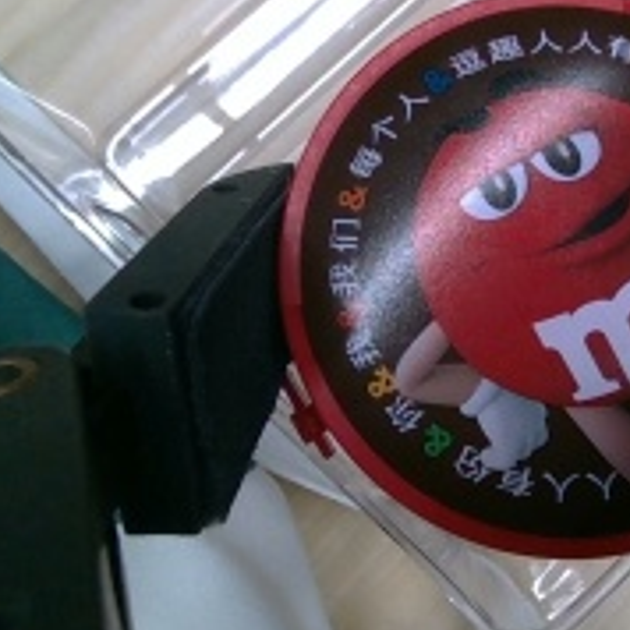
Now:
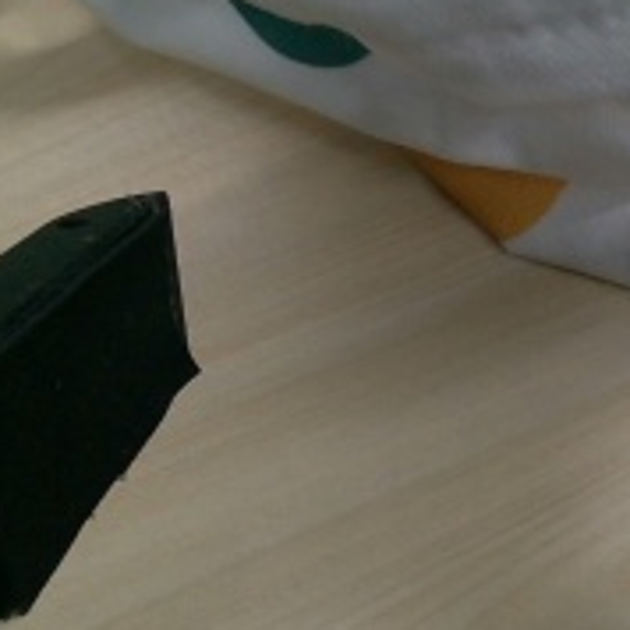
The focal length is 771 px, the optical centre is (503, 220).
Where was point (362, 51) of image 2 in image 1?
out of view
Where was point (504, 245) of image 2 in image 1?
out of view
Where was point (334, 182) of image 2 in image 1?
out of view
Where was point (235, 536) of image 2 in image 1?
out of view
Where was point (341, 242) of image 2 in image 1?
out of view
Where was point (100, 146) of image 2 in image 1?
out of view
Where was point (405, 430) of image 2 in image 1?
out of view
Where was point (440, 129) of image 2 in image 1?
out of view
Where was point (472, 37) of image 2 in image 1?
out of view
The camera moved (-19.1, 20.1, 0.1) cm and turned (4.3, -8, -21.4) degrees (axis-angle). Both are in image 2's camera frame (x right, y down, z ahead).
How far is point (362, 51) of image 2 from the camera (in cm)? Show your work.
Match in image 1: out of view, so can't triangulate
Estimated depth ≈ 14.2 cm
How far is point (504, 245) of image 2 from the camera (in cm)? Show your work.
Match in image 1: out of view, so can't triangulate
Estimated depth ≈ 17.3 cm
